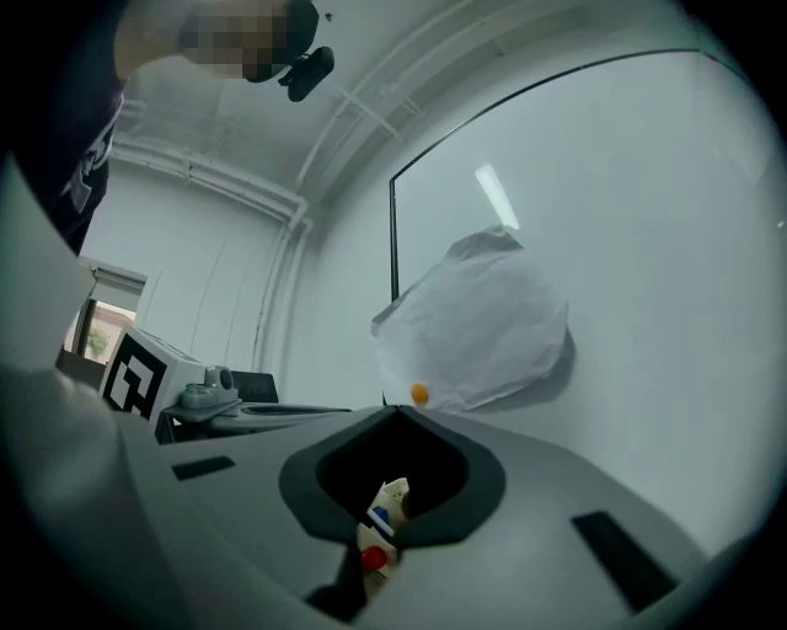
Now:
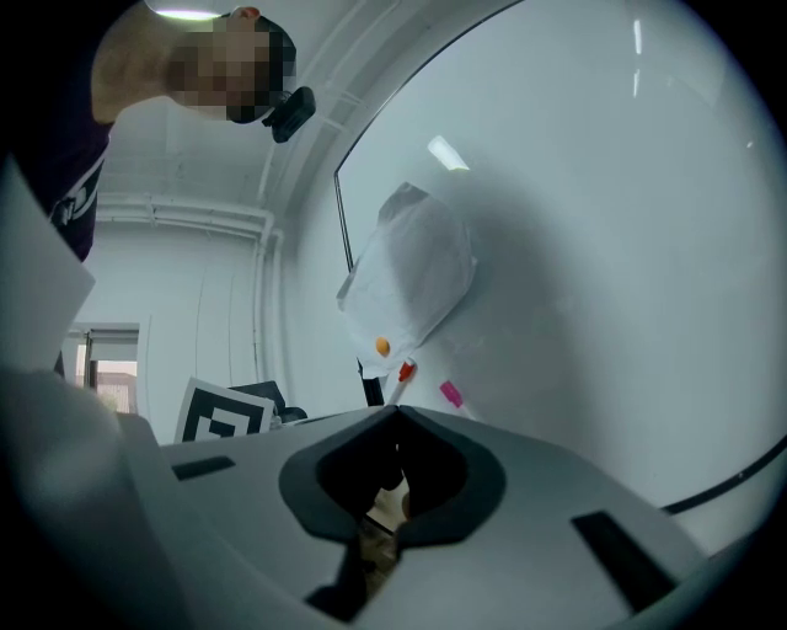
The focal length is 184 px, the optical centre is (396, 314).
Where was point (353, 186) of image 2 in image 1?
[409, 200]
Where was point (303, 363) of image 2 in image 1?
[301, 358]
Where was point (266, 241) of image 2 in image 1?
[294, 227]
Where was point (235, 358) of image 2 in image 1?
[235, 337]
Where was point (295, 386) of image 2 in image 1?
[288, 379]
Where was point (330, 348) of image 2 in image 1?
[334, 352]
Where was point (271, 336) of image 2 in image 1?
[276, 323]
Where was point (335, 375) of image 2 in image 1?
[333, 381]
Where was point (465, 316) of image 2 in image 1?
[535, 399]
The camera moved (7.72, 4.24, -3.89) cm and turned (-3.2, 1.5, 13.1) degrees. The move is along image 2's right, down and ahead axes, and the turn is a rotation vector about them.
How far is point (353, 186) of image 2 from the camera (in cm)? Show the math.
Match in image 1: (409, 200)
Lens distortion: too large to triangulate
Estimated depth ≈ 41.8 cm
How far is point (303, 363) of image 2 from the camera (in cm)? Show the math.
Match in image 1: (301, 358)
Lens distortion: small
Without the rotation = (301, 358) rotated by (3.2, -1.5, -13.1) degrees = (308, 369)
Parallax in y = 369 - 363 = 6 px, too small to triangulate
Estimated depth ≈ 167.1 cm
